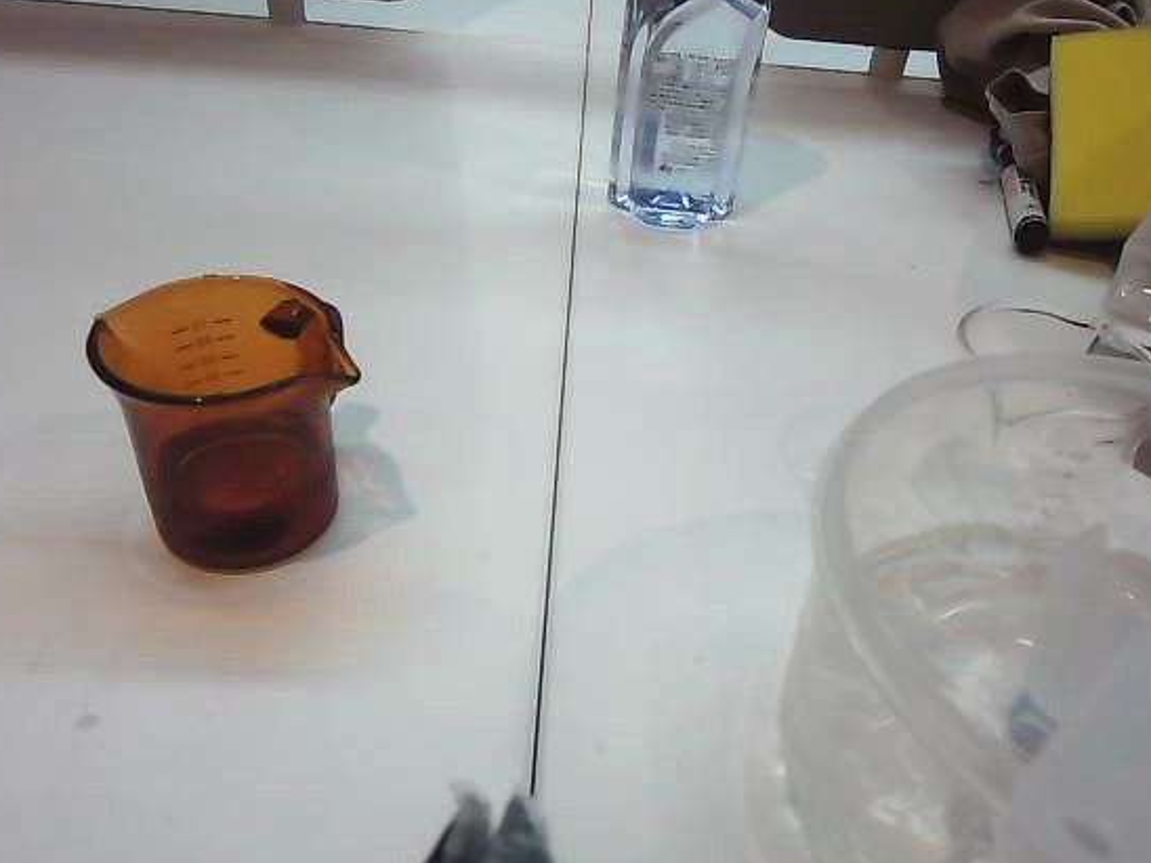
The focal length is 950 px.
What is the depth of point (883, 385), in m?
0.36
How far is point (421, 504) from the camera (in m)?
0.29
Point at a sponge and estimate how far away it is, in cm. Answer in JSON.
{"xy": [1133, 89], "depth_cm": 44.3}
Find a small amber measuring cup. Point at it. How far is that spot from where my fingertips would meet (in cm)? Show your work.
Where the fingertips would meet: pixel (498, 816), depth ≈ 9.6 cm
Small amber measuring cup: pixel (223, 368), depth ≈ 27.1 cm
Forward = object depth − fingertip depth = 27.1 − 9.6 = 17.5 cm
Right of the fingertips ≈ -9.4 cm
Down from the fingertips ≈ -5.9 cm
Total distance = √(forward² + right² + down²) = √(17.5² + (-9.4)² + (-5.9)²) = 20.7 cm
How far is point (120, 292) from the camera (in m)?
0.37
